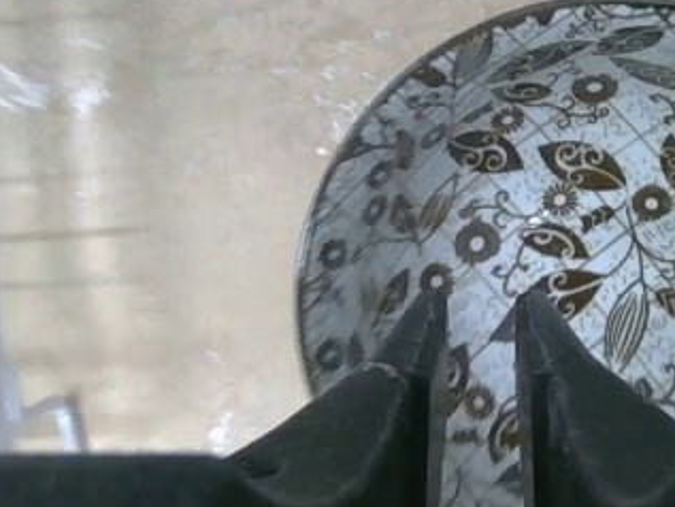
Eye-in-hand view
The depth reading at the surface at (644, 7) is 13.7 cm.
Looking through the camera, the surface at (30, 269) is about 30.3 cm away.
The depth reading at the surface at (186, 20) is 27.4 cm.
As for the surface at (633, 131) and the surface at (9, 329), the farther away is the surface at (9, 329).
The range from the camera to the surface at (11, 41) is 29.0 cm.
